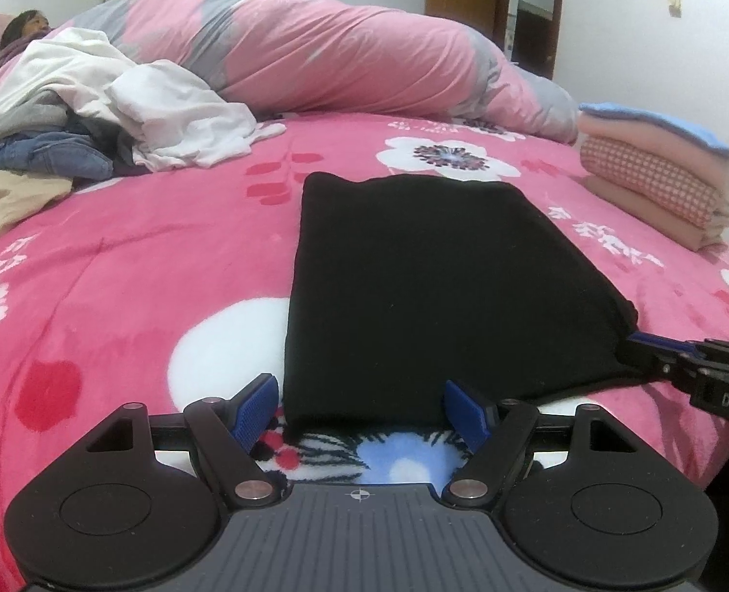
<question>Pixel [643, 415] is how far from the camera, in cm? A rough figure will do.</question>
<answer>~15cm</answer>
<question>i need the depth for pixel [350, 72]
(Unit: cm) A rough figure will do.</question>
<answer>~66cm</answer>
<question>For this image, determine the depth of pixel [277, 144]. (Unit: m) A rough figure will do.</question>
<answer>~0.54m</answer>
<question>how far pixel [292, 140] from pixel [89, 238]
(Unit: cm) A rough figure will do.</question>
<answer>~40cm</answer>
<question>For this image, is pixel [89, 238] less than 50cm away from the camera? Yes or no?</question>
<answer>Yes</answer>
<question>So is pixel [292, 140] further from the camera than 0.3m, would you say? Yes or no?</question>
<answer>Yes</answer>
